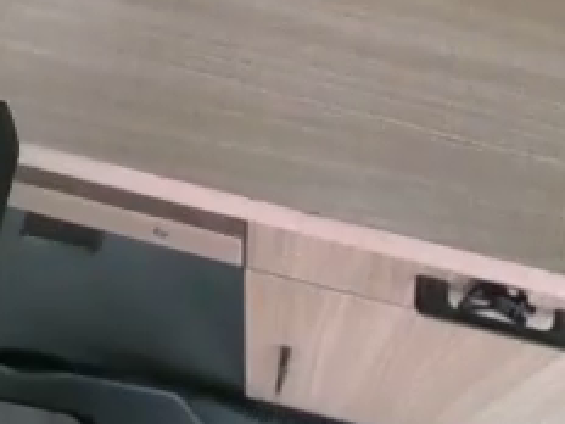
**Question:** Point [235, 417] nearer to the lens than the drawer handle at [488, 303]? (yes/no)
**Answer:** No.

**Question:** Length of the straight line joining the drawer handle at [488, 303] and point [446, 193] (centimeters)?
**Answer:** The drawer handle at [488, 303] and point [446, 193] are 9.0 cm apart.

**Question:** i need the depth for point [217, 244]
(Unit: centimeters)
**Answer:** Point [217, 244] has a depth from the camera of 54.1 cm.

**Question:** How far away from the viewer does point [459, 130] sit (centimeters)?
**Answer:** Point [459, 130] sits 45.5 cm from the camera.

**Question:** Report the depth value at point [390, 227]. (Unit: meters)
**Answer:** Point [390, 227] lies at roughly 0.431 m from the camera.

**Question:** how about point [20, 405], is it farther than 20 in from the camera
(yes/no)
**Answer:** Yes.

